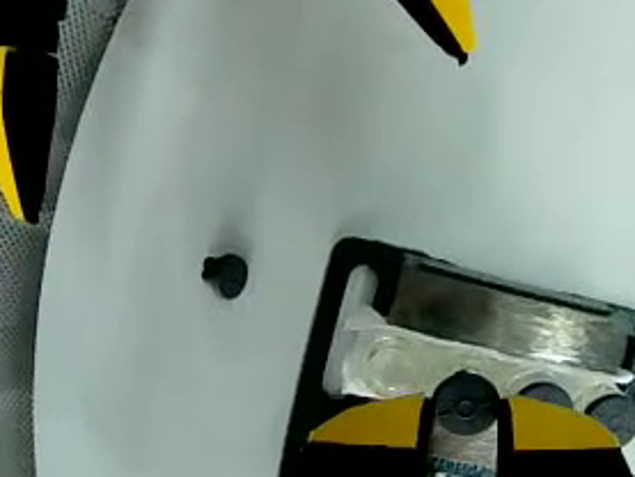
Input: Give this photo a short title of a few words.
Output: Gripper holding a round dark part
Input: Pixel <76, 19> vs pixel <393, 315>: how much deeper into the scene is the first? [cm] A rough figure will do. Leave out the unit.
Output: 8
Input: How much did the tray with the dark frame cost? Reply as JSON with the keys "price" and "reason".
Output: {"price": null, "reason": "The photo doesn't show what the tray cost."}
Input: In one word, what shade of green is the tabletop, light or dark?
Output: Neither; white
